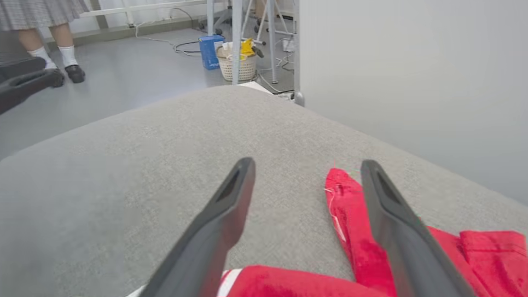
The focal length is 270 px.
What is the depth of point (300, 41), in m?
0.776
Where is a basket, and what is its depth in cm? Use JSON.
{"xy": [248, 61], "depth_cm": 157.6}
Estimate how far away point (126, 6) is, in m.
2.572
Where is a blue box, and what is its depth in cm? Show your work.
Location: (209, 42)
Endpoints: (211, 35), (213, 69)
Size in pixels = √((213 − 211)² + (69 − 35)²) = 34 px
True size ≈ 21.1 cm
Distance from the camera = focal length × true size / size in pixels = 270 × 21.1 / 34 = 167.6 cm
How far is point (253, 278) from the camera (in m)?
0.207
